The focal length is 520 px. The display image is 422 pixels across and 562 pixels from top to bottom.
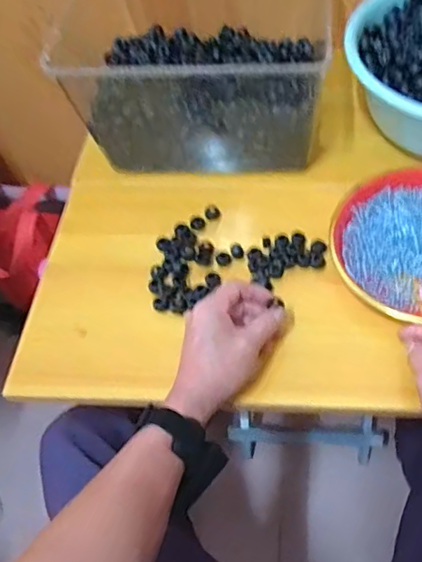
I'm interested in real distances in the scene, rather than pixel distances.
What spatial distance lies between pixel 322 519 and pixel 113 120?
0.710m

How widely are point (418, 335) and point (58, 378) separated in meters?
0.367

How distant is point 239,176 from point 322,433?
48.7 centimetres

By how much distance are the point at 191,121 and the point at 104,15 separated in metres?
0.289

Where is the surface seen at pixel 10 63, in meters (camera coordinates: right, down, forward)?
(-0.312, -0.334, 1.012)

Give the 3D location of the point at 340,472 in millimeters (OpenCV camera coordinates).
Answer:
(238, 355, 884)

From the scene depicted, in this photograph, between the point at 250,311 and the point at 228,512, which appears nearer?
the point at 250,311

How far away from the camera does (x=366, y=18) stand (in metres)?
0.690

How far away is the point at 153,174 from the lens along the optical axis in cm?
70.9

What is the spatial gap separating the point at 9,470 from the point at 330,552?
618mm

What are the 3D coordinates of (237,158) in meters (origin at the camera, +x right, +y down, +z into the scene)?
(0.038, -0.140, 0.678)

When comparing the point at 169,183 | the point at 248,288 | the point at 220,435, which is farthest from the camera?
the point at 220,435

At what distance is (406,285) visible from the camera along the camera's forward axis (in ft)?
1.789

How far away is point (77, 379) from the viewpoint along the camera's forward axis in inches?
21.87

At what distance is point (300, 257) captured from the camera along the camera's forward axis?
59.5cm

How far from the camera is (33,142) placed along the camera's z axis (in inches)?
43.09

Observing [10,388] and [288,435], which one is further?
[288,435]

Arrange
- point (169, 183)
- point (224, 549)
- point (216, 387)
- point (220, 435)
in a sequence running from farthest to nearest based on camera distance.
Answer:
point (220, 435) > point (224, 549) > point (169, 183) > point (216, 387)

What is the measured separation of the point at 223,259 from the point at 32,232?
513 millimetres

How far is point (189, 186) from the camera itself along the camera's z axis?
2.245 ft

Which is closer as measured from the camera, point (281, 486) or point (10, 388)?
point (10, 388)

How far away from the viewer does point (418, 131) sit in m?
0.701

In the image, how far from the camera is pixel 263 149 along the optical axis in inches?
26.11
